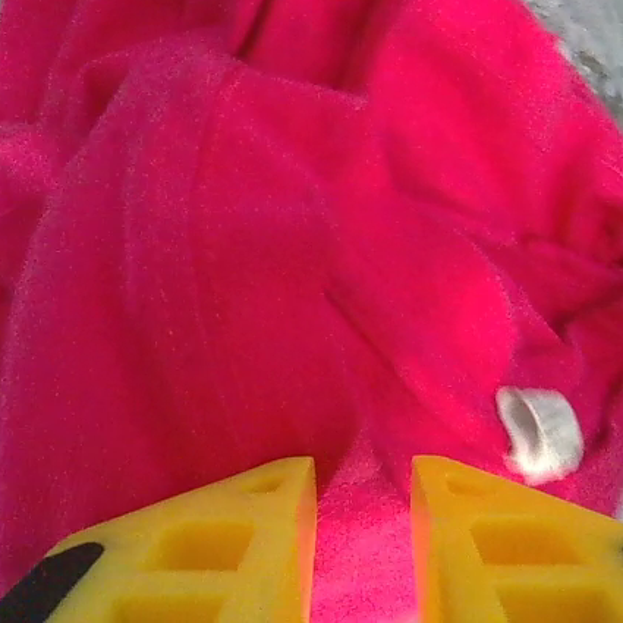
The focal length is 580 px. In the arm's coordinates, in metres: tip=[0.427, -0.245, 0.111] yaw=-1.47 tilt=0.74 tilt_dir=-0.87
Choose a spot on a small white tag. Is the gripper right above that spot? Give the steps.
Small white tag: pixel (538, 417)
Where the gripper would land: (362, 488)
Error right in the image ≈ 0.050 m
Error up in the image ≈ 0.001 m
Image right, in the arm's axes = (cos(yaw), sin(yaw)) = (cos(-1.47), sin(-1.47)) = (0.101, -0.995)
Image up, in the arm's axes = (-sin(yaw), cos(yaw)) = (0.995, 0.101)
Move = error right * image right + error up * image up = 0.050 * (0.101, -0.995) + 0.001 * (0.995, 0.101) = (0.006, -0.050) m
New position = tip + move = (0.427, -0.245) + (0.006, -0.050) = (0.433, -0.295) m
Distance to move = sqrt(0.006^2 + (-0.050)^2) = 0.050 m
Lined up (within 0.02 m)? 0.050 >= 0.02, so no
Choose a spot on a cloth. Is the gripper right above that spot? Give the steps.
Cloth: pixel (283, 194)
Where the gripper would land: (362, 488)
Error right in the image ≈ -0.006 m
Error up in the image ≈ 0.047 m
Image right, in the arm's axes = (cos(yaw), sin(yaw)) = (cos(-1.47), sin(-1.47)) = (0.101, -0.995)
Image up, in the arm's axes = (-sin(yaw), cos(yaw)) = (0.995, 0.101)
Move = error right * image right + error up * image up = -0.006 * (0.101, -0.995) + 0.047 * (0.995, 0.101) = (0.046, 0.011) m
New position = tip + move = (0.427, -0.245) + (0.046, 0.011) = (0.473, -0.234) m
Distance to move = sqrt(0.046^2 + 0.011^2) = 0.047 m
Lined up (within 0.02 m)? 0.047 >= 0.02, so no
